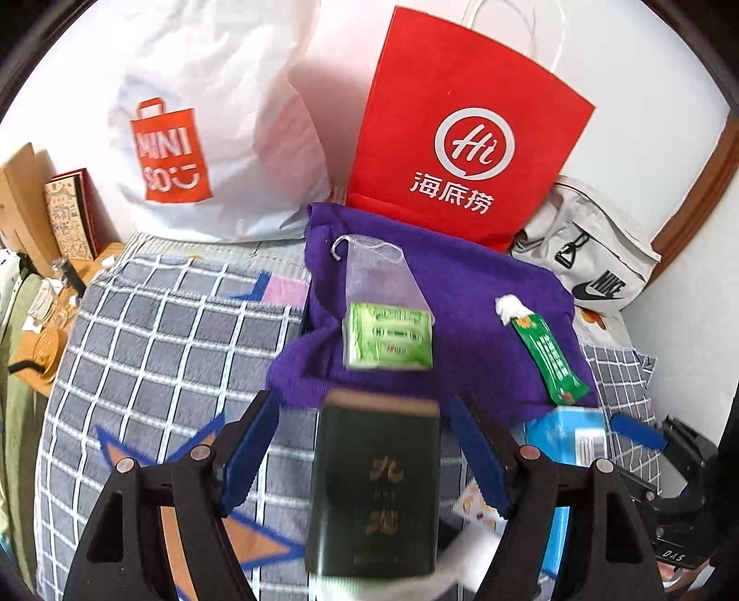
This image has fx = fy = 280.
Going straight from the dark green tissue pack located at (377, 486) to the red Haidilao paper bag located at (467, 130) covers 305 mm.
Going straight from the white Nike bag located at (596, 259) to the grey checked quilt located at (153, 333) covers 564 mm.
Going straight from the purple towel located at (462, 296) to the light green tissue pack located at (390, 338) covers 138 mm.
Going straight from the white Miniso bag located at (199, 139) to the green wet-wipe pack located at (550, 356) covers 412 mm.
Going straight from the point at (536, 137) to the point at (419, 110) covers 126 mm.
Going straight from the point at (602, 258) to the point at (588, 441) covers 279 mm.
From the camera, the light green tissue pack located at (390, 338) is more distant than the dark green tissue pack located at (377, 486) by 85 mm.
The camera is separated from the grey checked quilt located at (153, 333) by 213 mm.
